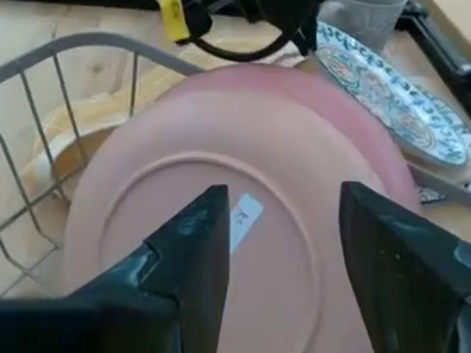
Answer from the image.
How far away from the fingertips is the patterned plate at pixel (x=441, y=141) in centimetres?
34.1 centimeters
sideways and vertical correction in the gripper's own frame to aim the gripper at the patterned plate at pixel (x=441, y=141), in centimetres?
16.9 centimeters right, 9.3 centimeters down
